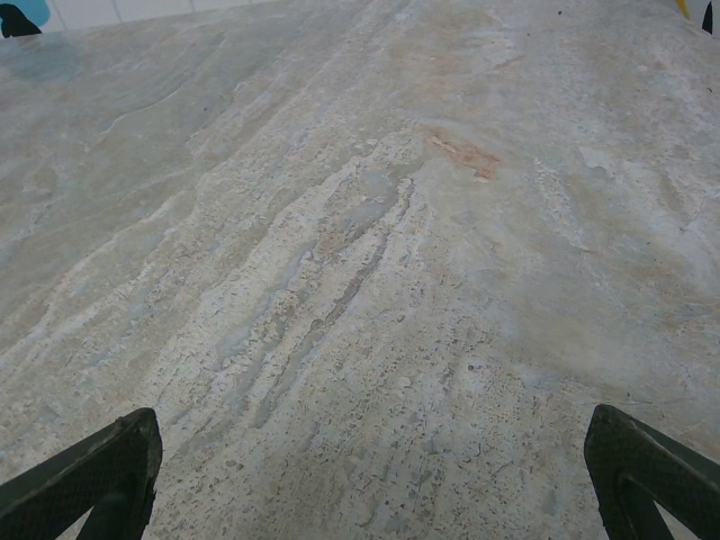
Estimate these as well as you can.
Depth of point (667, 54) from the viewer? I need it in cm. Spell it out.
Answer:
twenty-seven centimetres
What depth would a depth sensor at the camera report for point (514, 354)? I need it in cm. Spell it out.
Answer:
fourteen centimetres
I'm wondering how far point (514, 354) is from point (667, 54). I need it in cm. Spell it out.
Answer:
twenty-five centimetres
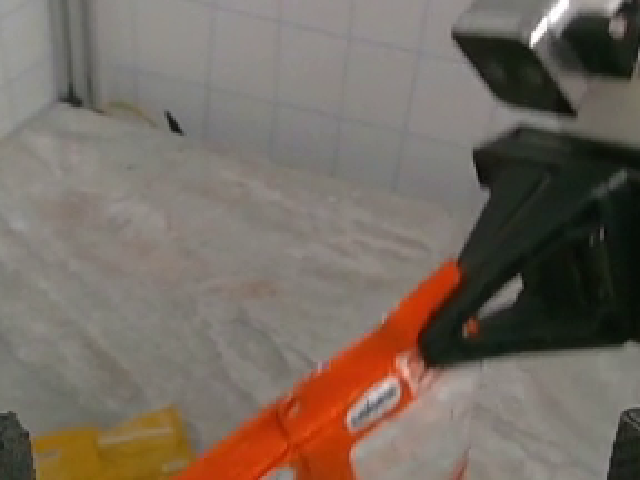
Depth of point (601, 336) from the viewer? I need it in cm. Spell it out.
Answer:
thirty-one centimetres
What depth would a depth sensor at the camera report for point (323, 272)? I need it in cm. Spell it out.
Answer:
seventy-two centimetres
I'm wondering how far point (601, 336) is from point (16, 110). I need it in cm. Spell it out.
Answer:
seventy-two centimetres
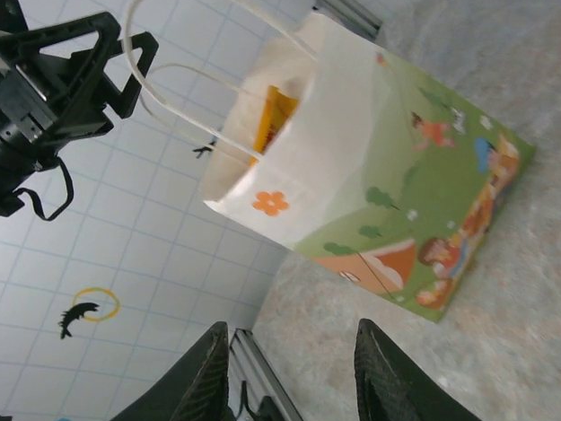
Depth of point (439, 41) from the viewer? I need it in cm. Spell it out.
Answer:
fifty-four centimetres
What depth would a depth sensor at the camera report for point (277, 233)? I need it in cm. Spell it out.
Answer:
twenty-seven centimetres
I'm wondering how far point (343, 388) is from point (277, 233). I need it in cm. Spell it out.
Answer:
twenty-nine centimetres
